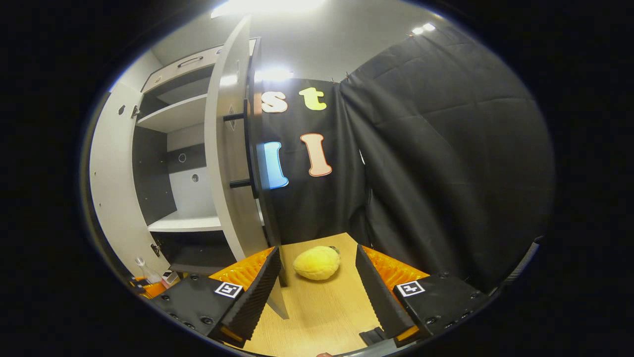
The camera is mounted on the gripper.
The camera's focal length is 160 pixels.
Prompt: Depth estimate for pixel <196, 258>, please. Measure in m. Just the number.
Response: 0.427

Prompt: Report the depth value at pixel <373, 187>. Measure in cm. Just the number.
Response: 97.7

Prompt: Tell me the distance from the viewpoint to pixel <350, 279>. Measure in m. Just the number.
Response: 0.481

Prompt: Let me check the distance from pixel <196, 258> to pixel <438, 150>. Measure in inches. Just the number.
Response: 44.3

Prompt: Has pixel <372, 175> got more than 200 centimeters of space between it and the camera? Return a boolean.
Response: false

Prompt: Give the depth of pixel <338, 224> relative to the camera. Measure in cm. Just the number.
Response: 100.5

